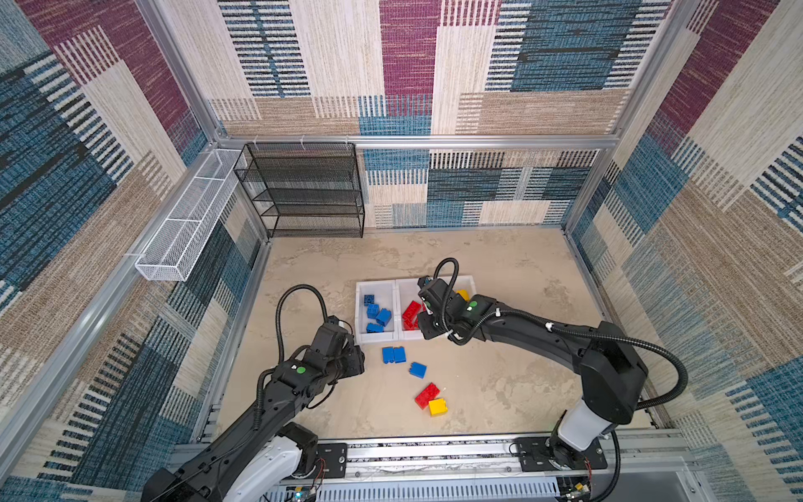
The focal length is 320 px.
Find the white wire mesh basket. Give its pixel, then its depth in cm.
(179, 242), 73.8 cm
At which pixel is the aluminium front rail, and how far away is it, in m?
(658, 459), 0.755 m
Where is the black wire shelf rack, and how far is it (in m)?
(298, 189), 1.114 m
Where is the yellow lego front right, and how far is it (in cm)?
(438, 406), 80.6 cm
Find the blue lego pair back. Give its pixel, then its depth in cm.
(394, 355), 89.7 cm
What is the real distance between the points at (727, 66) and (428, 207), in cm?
81.4
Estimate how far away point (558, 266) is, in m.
1.123
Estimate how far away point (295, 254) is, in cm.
116.0
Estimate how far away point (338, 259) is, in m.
1.142
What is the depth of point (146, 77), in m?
0.706
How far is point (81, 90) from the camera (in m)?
0.559
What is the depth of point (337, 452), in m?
0.757
